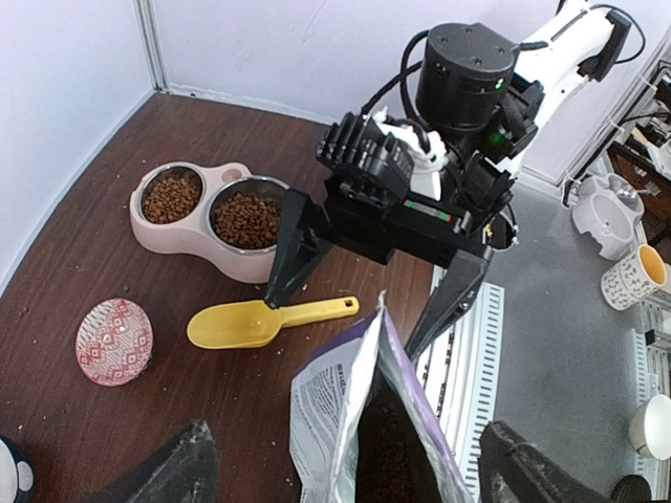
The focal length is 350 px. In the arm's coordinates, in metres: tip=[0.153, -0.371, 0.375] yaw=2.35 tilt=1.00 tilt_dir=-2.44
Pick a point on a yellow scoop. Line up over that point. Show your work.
Yellow scoop: pixel (241, 324)
Spot straight below the gripper: (312, 458)
Error right in the picture ≈ -0.098 m
Error up in the picture ≈ 0.157 m
Picture right, in the arm's axes = (cos(yaw), sin(yaw)) = (cos(2.35), sin(2.35)) = (-0.703, 0.711)
Picture up, in the arm's axes = (-sin(yaw), cos(yaw)) = (-0.711, -0.703)
Move = error right × picture right + error up × picture up = -0.098 × (-0.703, 0.711) + 0.157 × (-0.711, -0.703) = (-0.043, -0.180) m
Goal = tip + move = (0.153, -0.371) + (-0.043, -0.180) = (0.110, -0.551) m
Distance to move = √((-0.043)² + (-0.180)²) = 0.185 m
Lined up before the move (within 0.02 m)? 0.185 ≥ 0.02, so no
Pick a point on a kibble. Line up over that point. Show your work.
Kibble: pixel (245, 222)
Spot straight below the gripper: (312, 458)
Error right in the picture ≈ -0.111 m
Error up in the picture ≈ 0.298 m
Picture right, in the arm's axes = (cos(yaw), sin(yaw)) = (cos(2.35), sin(2.35)) = (-0.703, 0.711)
Picture up, in the arm's axes = (-sin(yaw), cos(yaw)) = (-0.711, -0.703)
Move = error right × picture right + error up × picture up = -0.111 × (-0.703, 0.711) + 0.298 × (-0.711, -0.703) = (-0.134, -0.288) m
Goal = tip + move = (0.153, -0.371) + (-0.134, -0.288) = (0.019, -0.659) m
Distance to move = √((-0.134)² + (-0.288)²) = 0.318 m
Lined up before the move (within 0.02 m)? 0.318 ≥ 0.02, so no
